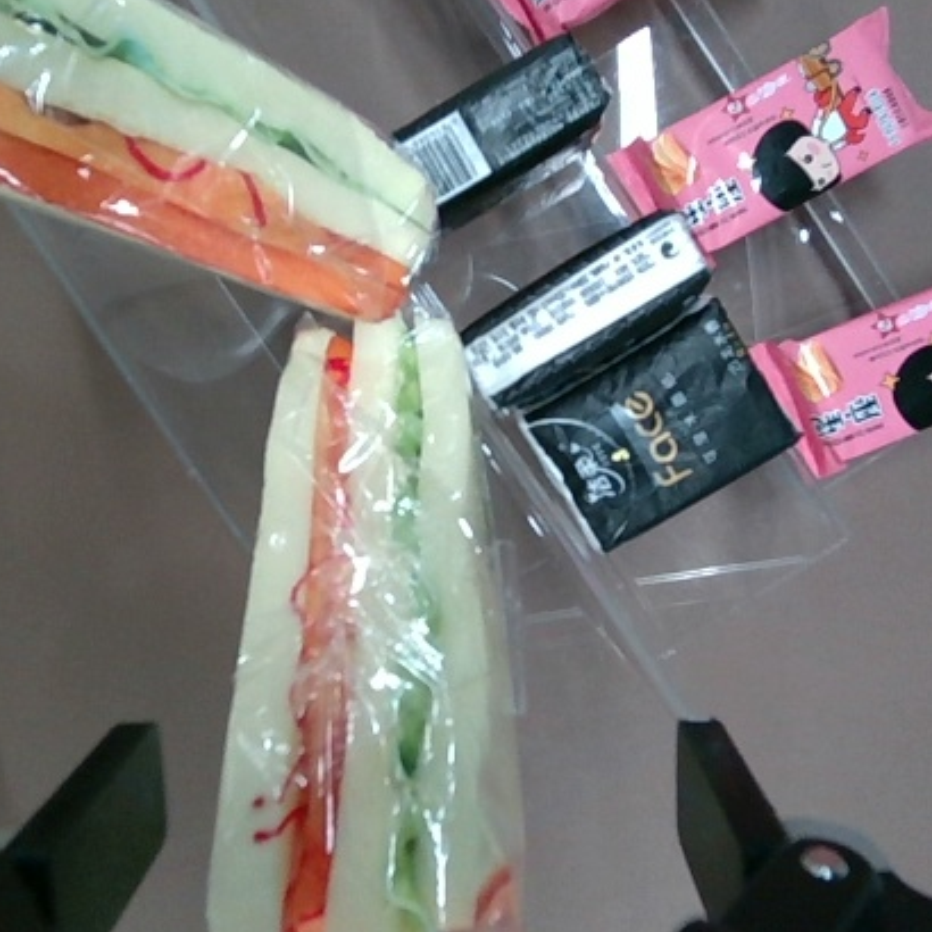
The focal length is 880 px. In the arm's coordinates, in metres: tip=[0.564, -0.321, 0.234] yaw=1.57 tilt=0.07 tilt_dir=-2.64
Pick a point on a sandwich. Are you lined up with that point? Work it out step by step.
Sandwich: pixel (364, 658)
Going straight down, the gripper lands at: (433, 708)
Gap right in the picture ≈ -0.014 m
Gap up in the picture ≈ 0.008 m
Picture right, in the arm's axes = (cos(yaw), sin(yaw)) = (cos(1.57), sin(1.57)) = (0.001, 1.000)
Picture up, in the arm's axes = (-sin(yaw), cos(yaw)) = (-1.000, 0.001)
Move = gap right × picture right + gap up × picture up = -0.014 × (0.001, 1.000) + 0.008 × (-1.000, 0.001) = (-0.008, -0.014) m
New position = tip + move = (0.564, -0.321) + (-0.008, -0.014) = (0.556, -0.335) m
Distance to move = √((-0.008)² + (-0.014)²) = 0.016 m
Lined up (within 0.02 m)? 0.016 < 0.02, so yes
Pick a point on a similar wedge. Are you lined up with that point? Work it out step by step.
Similar wedge: pixel (89, 98)
Going straight down, the gripper lands at: (433, 708)
Gap right in the picture ≈ -0.066 m
Gap up in the picture ≈ 0.118 m
Picture right, in the arm's axes = (cos(yaw), sin(yaw)) = (cos(1.57), sin(1.57)) = (0.001, 1.000)
Picture up, in the arm's axes = (-sin(yaw), cos(yaw)) = (-1.000, 0.001)
Move = gap right × picture right + gap up × picture up = -0.066 × (0.001, 1.000) + 0.118 × (-1.000, 0.001) = (-0.118, -0.066) m
New position = tip + move = (0.564, -0.321) + (-0.118, -0.066) = (0.446, -0.387) m
Distance to move = √((-0.118)² + (-0.066)²) = 0.135 m
Lined up (within 0.02 m)? 0.135 ≥ 0.02, so no
